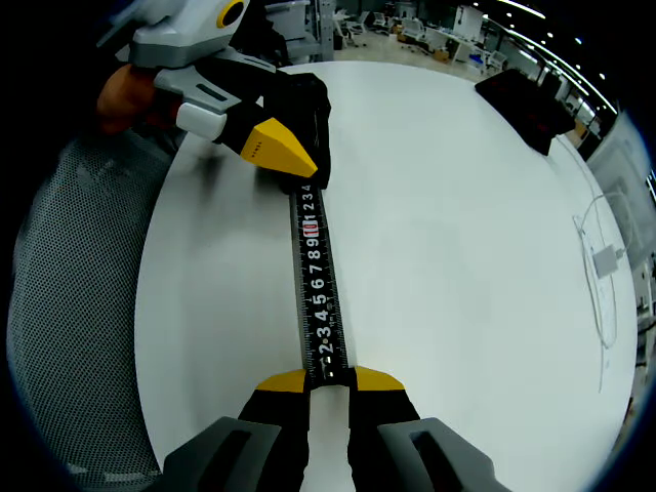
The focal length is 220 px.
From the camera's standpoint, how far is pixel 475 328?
13.4cm

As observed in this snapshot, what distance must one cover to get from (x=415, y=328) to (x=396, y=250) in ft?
0.19

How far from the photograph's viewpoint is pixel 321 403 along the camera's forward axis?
0.12m

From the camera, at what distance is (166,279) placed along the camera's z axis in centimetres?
15.4

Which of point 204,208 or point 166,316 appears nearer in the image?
point 166,316

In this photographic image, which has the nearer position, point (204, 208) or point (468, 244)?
point (468, 244)

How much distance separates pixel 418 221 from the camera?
6.55 inches

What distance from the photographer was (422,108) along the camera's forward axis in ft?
0.77

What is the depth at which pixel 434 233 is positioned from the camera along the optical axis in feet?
0.53

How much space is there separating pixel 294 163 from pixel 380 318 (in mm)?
119

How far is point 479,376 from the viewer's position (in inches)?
4.73

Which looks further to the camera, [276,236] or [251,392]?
[276,236]

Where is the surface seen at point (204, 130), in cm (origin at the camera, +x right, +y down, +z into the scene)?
(-8.2, -8.5, 10.6)

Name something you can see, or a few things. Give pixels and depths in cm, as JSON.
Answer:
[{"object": "case", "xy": [304, 112], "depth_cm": 13.6}, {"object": "numbered blade", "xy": [316, 278], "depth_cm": 12.5}]

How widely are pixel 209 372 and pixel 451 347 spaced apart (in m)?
0.18

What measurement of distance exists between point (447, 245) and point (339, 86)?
11.15 inches

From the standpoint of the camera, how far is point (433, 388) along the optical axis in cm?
12.0

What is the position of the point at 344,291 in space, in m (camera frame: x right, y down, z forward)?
(0.010, 0.022, 0.147)
